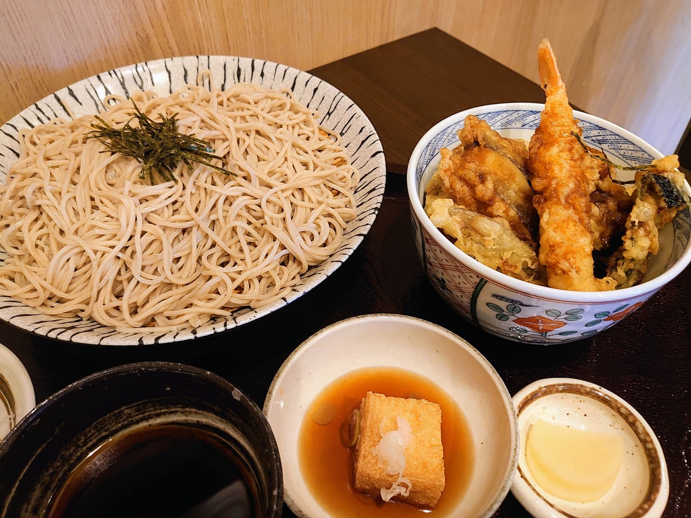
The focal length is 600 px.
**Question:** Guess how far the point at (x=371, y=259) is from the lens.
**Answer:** 356 mm

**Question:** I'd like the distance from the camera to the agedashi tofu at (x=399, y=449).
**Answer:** 257 mm

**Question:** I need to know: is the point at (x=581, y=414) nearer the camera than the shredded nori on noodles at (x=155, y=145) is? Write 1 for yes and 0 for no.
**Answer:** 1

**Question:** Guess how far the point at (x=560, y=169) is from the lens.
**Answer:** 288 mm

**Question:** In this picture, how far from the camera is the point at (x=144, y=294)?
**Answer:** 319 mm

